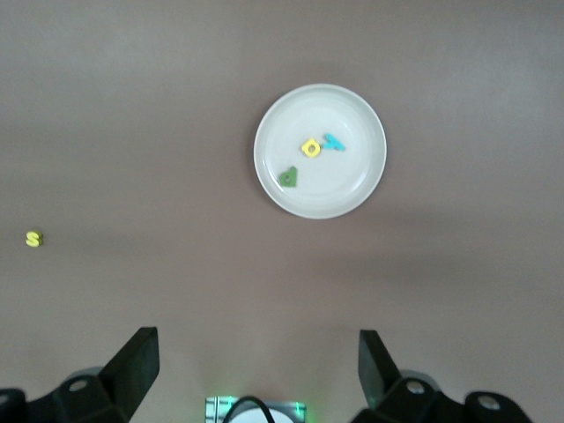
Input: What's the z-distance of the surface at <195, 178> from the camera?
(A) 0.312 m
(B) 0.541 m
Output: B
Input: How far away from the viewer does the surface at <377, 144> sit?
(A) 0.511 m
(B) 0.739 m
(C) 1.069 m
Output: A
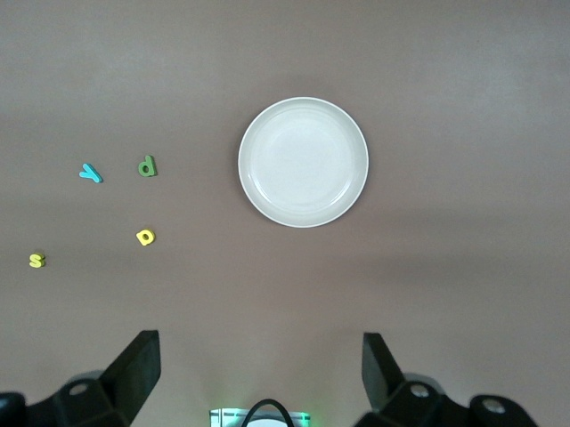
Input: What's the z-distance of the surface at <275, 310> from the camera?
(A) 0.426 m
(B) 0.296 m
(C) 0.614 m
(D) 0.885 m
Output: C
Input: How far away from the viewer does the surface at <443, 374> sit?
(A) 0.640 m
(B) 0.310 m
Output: A
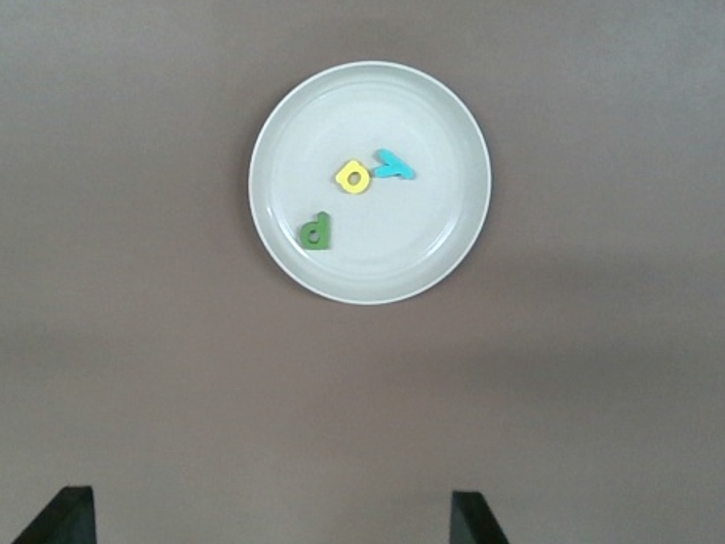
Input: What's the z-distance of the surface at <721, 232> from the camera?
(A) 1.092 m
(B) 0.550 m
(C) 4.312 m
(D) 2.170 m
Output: B
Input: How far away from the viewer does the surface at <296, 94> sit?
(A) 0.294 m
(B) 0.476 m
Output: B
